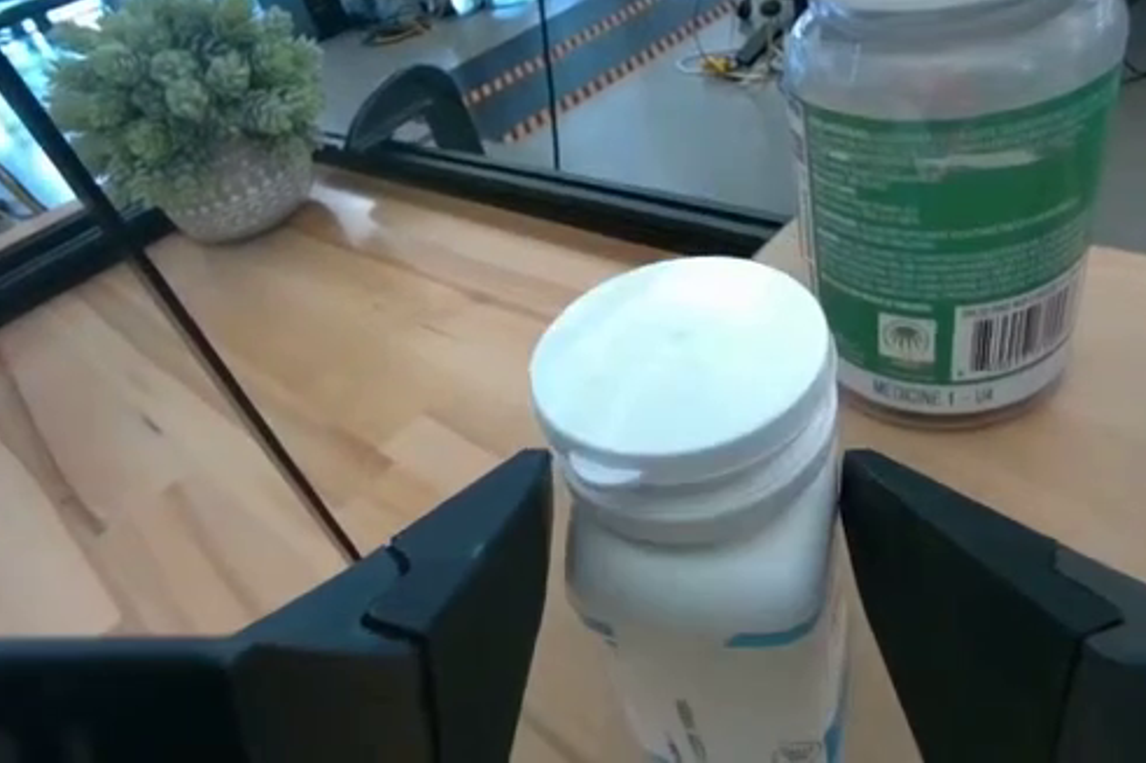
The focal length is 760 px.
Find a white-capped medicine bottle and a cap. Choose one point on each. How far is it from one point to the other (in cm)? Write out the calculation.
White-capped medicine bottle: at (699, 460), depth: about 8.4 cm
Cap: at (682, 362), depth: about 9.3 cm
Gap in the image plane: about 1.1 cm
Depth gap = 9.3 - 8.4 = 0.9 cm
Total distance = sqrt(gap in the image plane^2 + depth gap^2) = sqrt(1.1^2 + 0.9^2) = 1.4 cm
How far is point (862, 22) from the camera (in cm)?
13.4
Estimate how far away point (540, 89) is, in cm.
292.8
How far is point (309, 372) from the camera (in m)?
0.345
